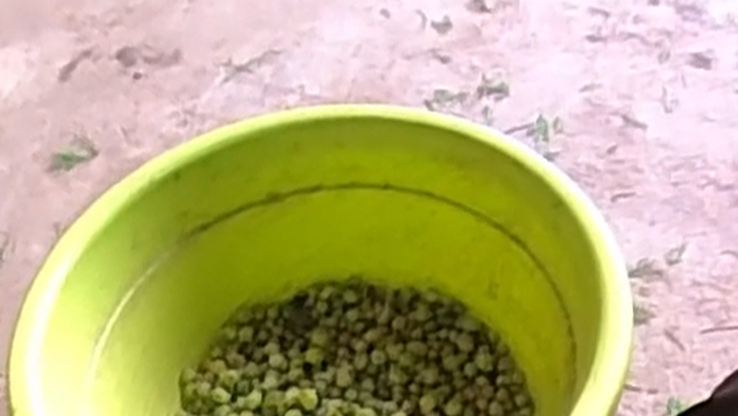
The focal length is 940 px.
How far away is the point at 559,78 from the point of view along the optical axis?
1158 millimetres

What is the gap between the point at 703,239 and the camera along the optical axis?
3.143ft

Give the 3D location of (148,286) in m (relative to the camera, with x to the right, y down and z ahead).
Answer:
(-0.198, 0.071, 0.847)

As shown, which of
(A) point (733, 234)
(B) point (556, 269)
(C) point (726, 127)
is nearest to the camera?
(B) point (556, 269)

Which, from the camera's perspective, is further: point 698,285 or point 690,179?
point 690,179

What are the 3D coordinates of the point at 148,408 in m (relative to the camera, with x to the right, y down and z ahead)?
(-0.196, 0.179, 0.829)

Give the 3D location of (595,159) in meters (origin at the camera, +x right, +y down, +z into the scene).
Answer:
(0.256, -0.054, 1.054)

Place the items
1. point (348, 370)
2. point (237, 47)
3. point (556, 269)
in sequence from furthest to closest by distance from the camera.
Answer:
point (237, 47), point (348, 370), point (556, 269)

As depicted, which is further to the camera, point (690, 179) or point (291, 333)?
point (690, 179)

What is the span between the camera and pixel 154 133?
116.5 centimetres

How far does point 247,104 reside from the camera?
3.851 feet

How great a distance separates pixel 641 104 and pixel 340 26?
422mm

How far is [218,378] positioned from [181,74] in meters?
0.532

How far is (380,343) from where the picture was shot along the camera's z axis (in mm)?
866

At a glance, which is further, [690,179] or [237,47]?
[237,47]

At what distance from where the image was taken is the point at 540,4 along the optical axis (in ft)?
4.147

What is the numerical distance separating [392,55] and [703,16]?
0.408 metres

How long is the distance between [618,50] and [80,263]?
0.738 m

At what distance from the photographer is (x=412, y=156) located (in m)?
0.852

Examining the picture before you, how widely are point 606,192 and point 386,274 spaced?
0.272m

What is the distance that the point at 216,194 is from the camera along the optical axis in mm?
864

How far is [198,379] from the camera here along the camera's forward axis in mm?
863

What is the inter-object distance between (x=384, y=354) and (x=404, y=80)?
43.6 centimetres
